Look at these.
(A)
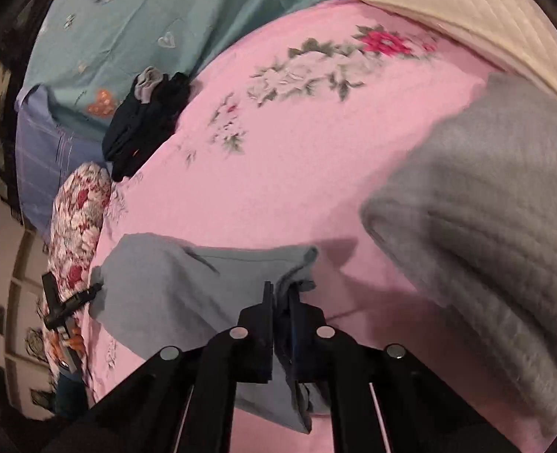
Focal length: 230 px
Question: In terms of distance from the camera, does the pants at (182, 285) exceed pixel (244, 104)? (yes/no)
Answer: no

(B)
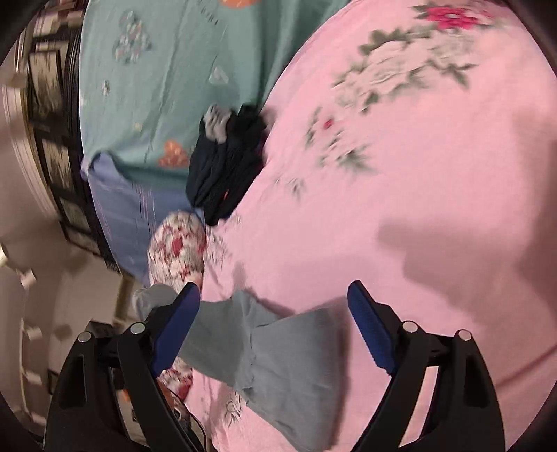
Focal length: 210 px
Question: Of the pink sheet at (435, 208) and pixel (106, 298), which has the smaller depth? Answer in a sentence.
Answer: Of the pink sheet at (435, 208) and pixel (106, 298), the lower depth value goes to the pink sheet at (435, 208).

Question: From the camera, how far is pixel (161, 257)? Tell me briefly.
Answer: Measured from the camera, pixel (161, 257) is 81.7 cm away.

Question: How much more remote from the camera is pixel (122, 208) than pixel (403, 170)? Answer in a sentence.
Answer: Compared with pixel (403, 170), pixel (122, 208) is farther from the lens by 74.1 cm.

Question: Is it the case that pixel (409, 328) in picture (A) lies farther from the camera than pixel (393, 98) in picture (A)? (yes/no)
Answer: no

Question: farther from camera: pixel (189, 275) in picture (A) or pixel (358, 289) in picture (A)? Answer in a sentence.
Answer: Between pixel (189, 275) in picture (A) and pixel (358, 289) in picture (A), the more distant from the lens is pixel (189, 275) in picture (A).

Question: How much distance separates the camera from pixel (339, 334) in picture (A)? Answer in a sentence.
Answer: From the lens, pixel (339, 334) in picture (A) is about 7.5 cm away.

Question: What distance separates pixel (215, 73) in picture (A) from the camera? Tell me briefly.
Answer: The depth of pixel (215, 73) in picture (A) is 42.1 cm.

